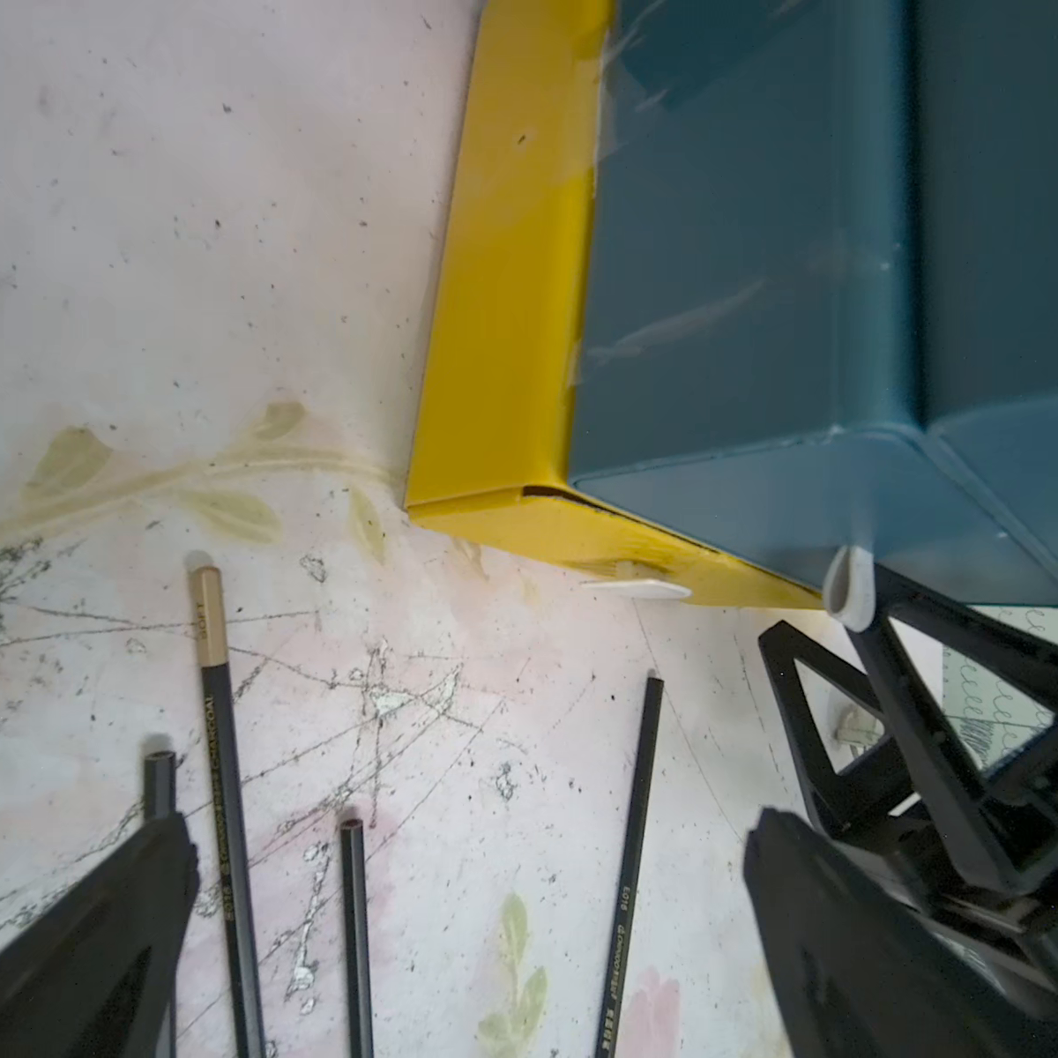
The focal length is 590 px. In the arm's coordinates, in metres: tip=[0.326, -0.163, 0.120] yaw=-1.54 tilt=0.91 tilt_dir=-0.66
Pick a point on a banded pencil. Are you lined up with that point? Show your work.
Banded pencil: pixel (220, 733)
Spot straight below the gripper: (249, 754)
Offset right in the picture ≈ -0.011 m
Offset up in the picture ≈ 0.007 m
Picture right, in the arm's axes = (cos(yaw), sin(yaw)) = (cos(-1.54), sin(-1.54)) = (0.031, -1.000)
Picture up, in the arm's axes = (-sin(yaw), cos(yaw)) = (1.000, 0.031)
Move = offset right * picture right + offset up * picture up = -0.011 * (0.031, -1.000) + 0.007 * (1.000, 0.031) = (0.007, 0.011) m
New position = tip + move = (0.326, -0.163) + (0.007, 0.011) = (0.333, -0.152) m
Distance to move = sqrt(0.007^2 + 0.011^2) = 0.013 m
Lined up (within 0.02 m)? 0.013 < 0.02, so yes
